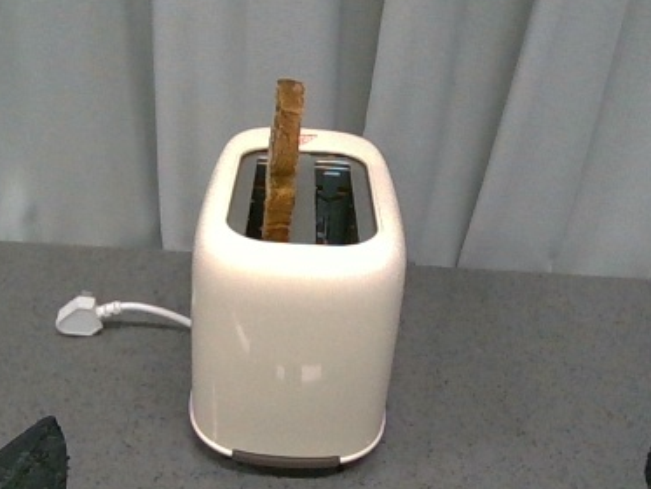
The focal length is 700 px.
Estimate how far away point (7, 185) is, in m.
0.694
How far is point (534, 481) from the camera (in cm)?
47.1
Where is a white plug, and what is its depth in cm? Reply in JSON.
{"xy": [82, 315], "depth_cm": 57.5}
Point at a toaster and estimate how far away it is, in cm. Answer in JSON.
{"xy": [299, 308], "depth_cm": 38.9}
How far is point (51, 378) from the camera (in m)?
0.534
